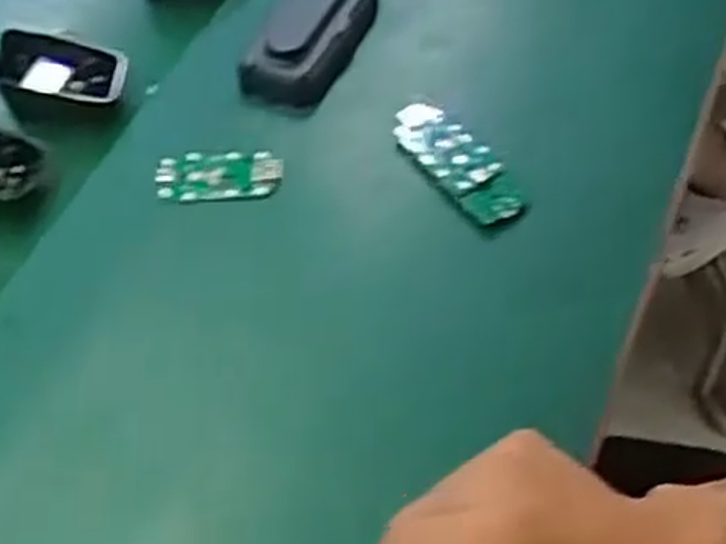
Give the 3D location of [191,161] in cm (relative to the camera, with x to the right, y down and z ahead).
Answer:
(-9.3, -6.0, 55.9)

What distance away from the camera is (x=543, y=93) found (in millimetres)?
749

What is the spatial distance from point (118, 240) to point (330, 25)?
175 millimetres

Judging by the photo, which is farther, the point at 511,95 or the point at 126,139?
the point at 511,95

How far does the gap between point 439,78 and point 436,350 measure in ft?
0.65

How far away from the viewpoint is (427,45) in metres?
0.70

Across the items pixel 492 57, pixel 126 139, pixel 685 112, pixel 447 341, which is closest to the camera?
pixel 126 139

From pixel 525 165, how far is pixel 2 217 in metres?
0.38

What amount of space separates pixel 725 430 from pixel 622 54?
693 millimetres

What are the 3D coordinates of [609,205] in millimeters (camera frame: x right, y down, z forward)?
(196, -53, 813)

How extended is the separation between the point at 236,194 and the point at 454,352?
190 mm

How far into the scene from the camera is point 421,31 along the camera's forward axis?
0.69 meters

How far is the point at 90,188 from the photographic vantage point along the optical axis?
54.7 centimetres

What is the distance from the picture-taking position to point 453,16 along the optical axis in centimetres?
69.8

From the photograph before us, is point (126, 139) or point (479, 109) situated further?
point (479, 109)

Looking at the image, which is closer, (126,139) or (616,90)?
(126,139)

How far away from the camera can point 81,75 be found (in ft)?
1.97

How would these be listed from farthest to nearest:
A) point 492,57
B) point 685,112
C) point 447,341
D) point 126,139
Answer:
point 685,112
point 492,57
point 447,341
point 126,139

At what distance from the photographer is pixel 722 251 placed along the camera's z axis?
1215 mm

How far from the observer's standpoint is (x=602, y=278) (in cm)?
82.6

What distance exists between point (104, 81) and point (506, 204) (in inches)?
9.77

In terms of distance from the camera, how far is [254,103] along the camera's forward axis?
589 millimetres

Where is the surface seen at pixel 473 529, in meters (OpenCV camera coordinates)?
(0.041, 0.096, 0.381)
